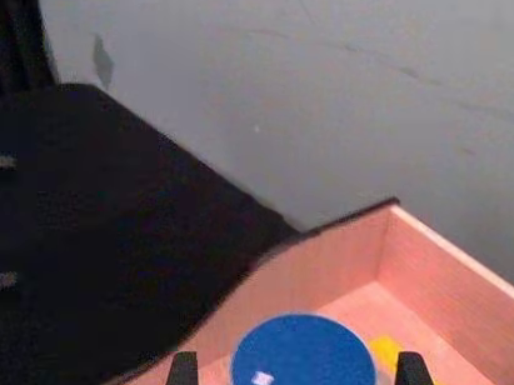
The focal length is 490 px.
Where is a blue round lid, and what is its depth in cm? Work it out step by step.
Location: (315, 360)
Endpoints: (231, 376), (375, 376)
Span in pixels = 375 - 231 = 144 px
True span ≈ 4.8 cm
Depth = focal length × true span / span in pixels = 490 × 4.8 / 144 = 16.3 cm
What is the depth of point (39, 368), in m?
0.336
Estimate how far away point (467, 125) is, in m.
0.290
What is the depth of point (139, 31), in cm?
56.4
